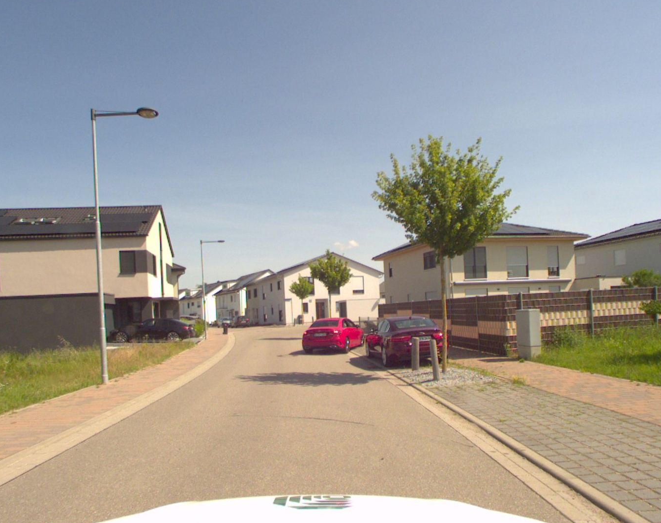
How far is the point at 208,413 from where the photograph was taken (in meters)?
7.40

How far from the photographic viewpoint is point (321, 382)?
10761 mm

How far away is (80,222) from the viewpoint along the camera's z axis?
98.8 ft

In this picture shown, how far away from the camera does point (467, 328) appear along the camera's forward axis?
17144 millimetres

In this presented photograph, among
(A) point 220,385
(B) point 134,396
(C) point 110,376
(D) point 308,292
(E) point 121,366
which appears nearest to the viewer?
(B) point 134,396

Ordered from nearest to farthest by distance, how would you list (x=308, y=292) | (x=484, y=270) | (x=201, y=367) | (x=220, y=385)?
(x=220, y=385)
(x=201, y=367)
(x=484, y=270)
(x=308, y=292)

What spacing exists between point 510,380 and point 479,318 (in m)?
6.56

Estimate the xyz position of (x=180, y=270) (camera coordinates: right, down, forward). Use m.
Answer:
(-14.44, 0.92, 44.96)

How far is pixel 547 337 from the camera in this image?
572 inches

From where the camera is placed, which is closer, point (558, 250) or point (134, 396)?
point (134, 396)

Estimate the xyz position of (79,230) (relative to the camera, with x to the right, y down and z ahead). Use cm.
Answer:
(-1499, -179, 2793)

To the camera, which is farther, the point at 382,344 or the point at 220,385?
the point at 382,344

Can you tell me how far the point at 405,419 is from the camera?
6.85 meters

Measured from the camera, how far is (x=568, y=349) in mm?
13939

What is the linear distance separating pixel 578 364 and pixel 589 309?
4.86 metres

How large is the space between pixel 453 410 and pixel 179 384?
21.1ft

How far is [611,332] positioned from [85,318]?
942 inches

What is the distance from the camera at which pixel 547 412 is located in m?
6.68

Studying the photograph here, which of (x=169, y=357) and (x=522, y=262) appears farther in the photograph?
(x=522, y=262)

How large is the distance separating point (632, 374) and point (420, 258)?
84.3 feet

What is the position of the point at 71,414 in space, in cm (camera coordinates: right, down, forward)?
(-422, 244, 730)

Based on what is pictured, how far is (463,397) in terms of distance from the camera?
26.7 ft

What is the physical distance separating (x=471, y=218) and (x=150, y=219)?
2485 cm
